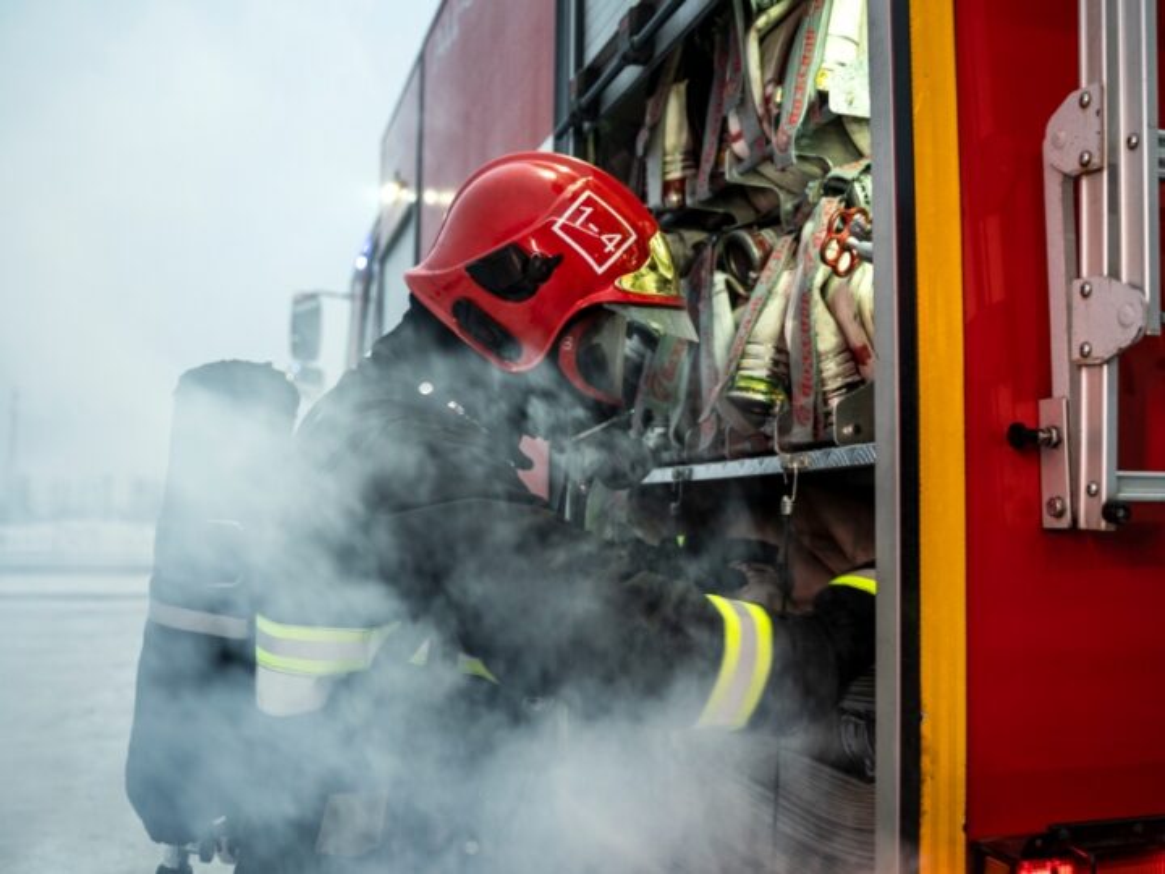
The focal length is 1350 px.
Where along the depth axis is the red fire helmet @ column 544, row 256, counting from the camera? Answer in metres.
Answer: 1.614 metres or so.
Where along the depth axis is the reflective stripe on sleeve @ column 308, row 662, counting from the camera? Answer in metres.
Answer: 1.421 metres or so.
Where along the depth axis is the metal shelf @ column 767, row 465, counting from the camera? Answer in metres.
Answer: 1.670 metres or so.
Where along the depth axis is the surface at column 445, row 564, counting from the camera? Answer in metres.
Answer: 1.359 metres or so.
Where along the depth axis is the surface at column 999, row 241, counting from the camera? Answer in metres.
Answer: 1.205 metres or so.
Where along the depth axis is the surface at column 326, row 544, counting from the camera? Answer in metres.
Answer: 1.416 metres or so.
